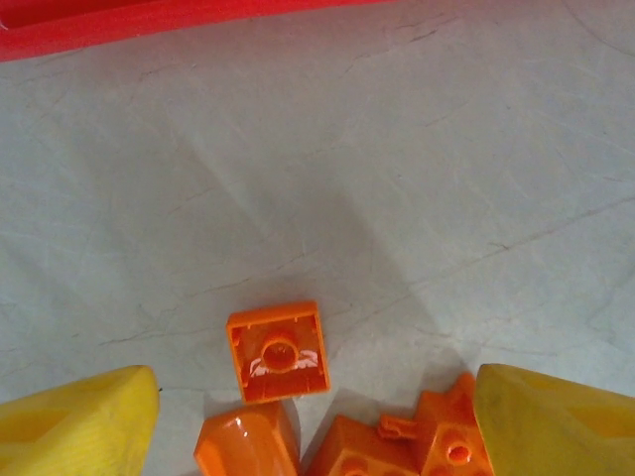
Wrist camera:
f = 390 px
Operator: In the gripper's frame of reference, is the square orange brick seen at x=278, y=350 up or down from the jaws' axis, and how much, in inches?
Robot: Down by 0.9 inches.
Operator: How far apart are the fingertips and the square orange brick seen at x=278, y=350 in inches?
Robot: 1.8 inches.
